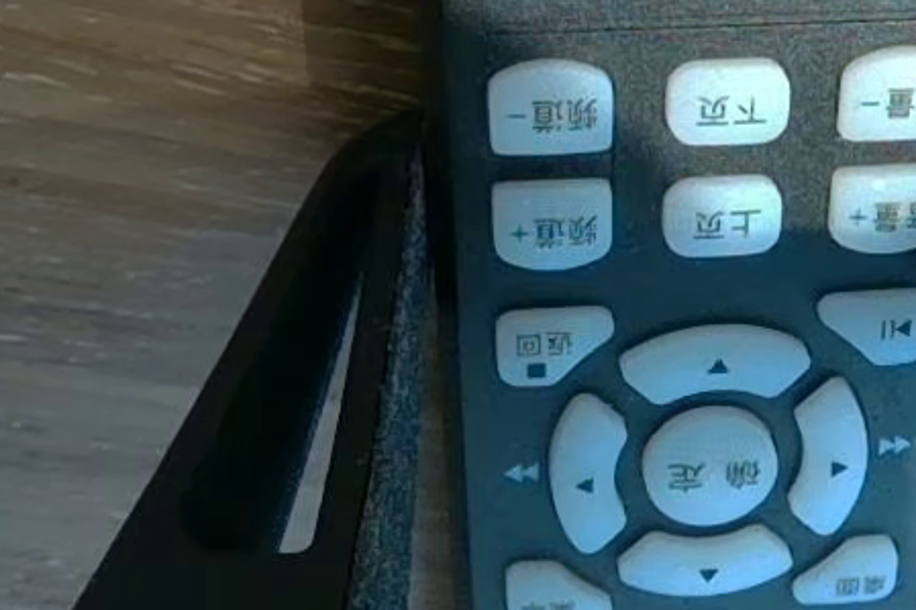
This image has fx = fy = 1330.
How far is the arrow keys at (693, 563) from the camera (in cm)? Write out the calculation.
True span ≈ 1.8 cm
Endpoints: (618, 568), (789, 557)
Span in the image = √((789 - 618)² + (568 - 557)²) = 171 px
Depth = focal length · true span / span in the image = 1330 · 1.8 / 171 = 14.0 cm
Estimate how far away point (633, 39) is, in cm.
11.8
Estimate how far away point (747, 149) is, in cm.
12.3
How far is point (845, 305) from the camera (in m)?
0.130
